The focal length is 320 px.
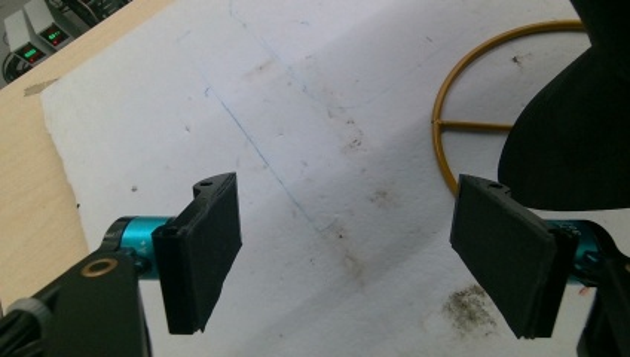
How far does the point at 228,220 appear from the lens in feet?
0.33

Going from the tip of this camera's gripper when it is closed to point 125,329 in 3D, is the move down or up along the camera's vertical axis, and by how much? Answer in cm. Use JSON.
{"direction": "down", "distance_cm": 1.7}

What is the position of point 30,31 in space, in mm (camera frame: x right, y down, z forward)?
(-1050, -541, 1183)

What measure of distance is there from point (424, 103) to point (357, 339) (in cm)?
15.1

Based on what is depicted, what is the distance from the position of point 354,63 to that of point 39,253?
0.910 feet

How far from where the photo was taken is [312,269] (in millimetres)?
189

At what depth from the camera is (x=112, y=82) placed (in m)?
0.28

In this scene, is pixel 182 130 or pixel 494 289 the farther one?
pixel 182 130

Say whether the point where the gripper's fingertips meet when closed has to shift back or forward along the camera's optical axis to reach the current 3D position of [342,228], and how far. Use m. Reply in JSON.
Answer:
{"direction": "forward", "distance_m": 0.081}

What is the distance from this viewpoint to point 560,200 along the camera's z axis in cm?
16.4

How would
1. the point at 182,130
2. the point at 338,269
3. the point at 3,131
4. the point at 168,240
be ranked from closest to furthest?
the point at 168,240, the point at 338,269, the point at 182,130, the point at 3,131

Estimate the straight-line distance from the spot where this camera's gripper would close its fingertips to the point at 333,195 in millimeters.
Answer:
90

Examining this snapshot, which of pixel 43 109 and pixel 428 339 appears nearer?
pixel 428 339

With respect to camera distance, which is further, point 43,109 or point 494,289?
point 43,109

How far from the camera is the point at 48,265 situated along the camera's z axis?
0.777 feet

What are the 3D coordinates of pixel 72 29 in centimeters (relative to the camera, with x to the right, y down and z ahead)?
(-90.7, -55.8, 119.3)

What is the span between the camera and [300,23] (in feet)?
0.87

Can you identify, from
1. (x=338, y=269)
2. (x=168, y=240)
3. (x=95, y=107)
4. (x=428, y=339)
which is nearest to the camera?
(x=168, y=240)

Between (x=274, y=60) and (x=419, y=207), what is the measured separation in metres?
0.16

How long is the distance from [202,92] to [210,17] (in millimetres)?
84

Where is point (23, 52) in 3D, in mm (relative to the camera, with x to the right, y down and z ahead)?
(-1060, -457, 1163)

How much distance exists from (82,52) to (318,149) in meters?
0.27

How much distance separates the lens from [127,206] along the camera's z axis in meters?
0.23

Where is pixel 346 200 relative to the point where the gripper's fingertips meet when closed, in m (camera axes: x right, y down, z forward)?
(0.010, 0.006, 0.087)

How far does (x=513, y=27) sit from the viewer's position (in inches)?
8.78

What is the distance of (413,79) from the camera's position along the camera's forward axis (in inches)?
8.79

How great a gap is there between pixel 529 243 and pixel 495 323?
0.12 m
